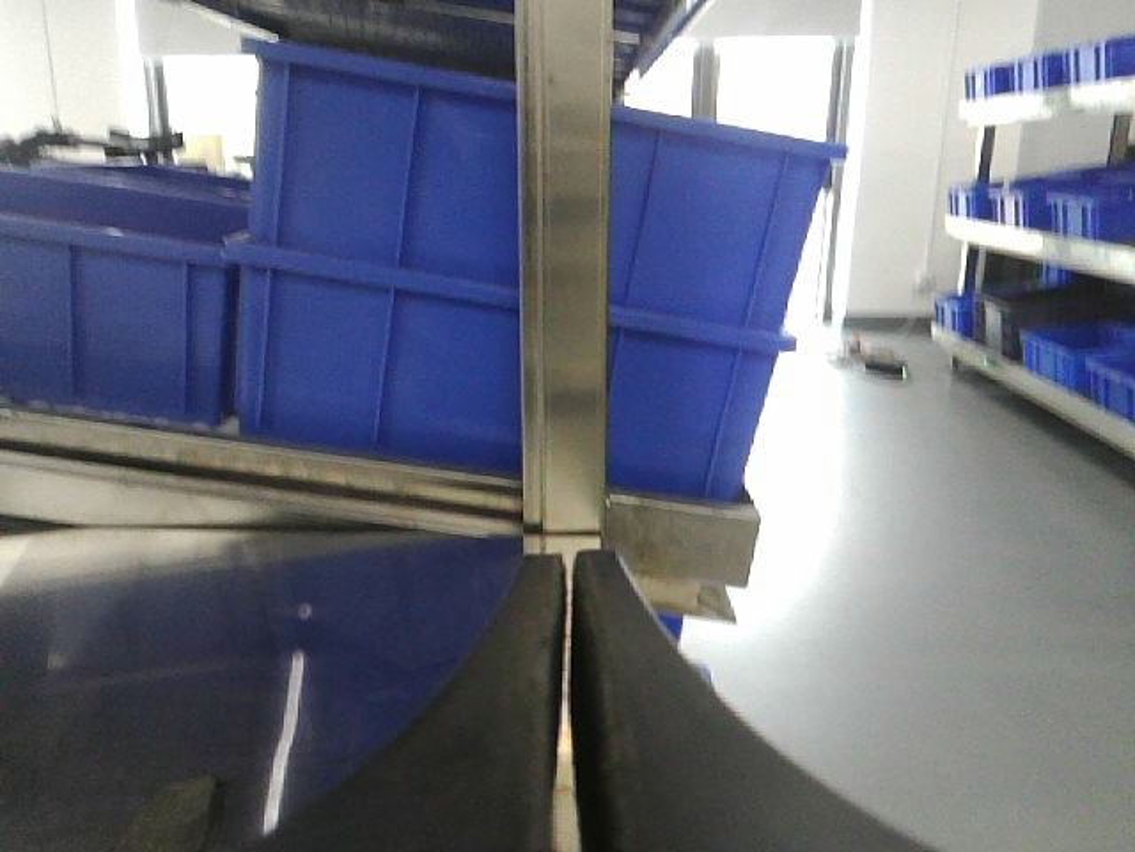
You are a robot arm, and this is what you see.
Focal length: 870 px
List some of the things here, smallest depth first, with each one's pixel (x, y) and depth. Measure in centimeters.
1. metal shelf: [54, 467], 68.2 cm
2. blue plastic bin: [387, 164], 69.1 cm
3. blue plastic bin: [348, 354], 73.6 cm
4. blue plastic bin: [121, 300], 76.9 cm

